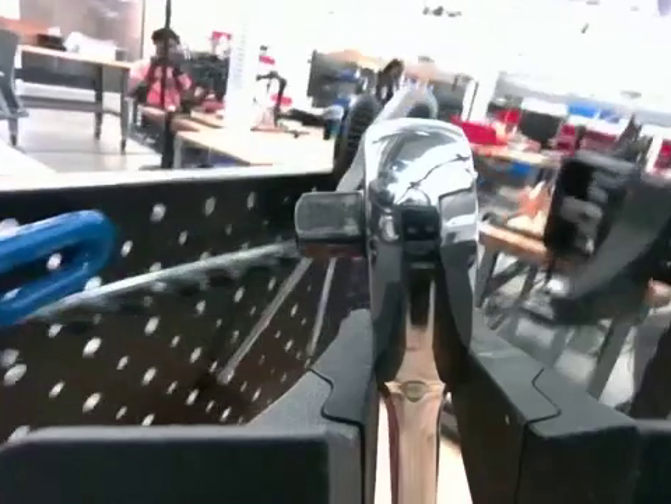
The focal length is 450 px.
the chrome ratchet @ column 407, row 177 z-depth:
0.079 m
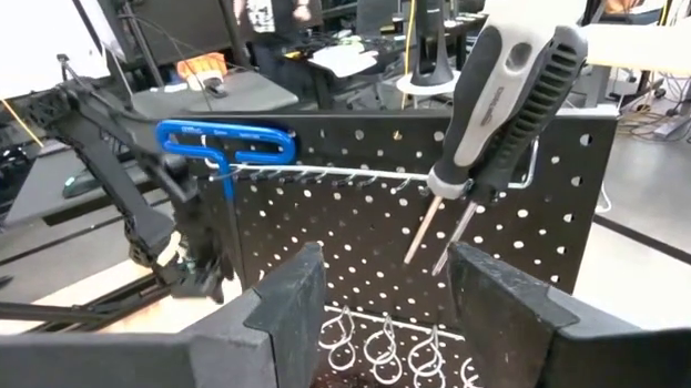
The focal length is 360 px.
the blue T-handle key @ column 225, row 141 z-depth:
0.264 m
